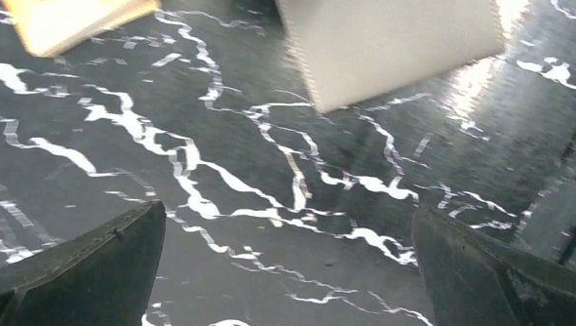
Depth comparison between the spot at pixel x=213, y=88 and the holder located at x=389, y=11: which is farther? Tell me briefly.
It would be the spot at pixel x=213, y=88.
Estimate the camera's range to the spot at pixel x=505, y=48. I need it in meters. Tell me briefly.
Around 0.226 m.
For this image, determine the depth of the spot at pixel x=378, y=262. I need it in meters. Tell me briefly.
0.268 m.
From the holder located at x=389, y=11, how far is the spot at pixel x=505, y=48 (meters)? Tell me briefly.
Around 0.067 m.
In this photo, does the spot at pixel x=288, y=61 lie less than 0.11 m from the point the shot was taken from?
No
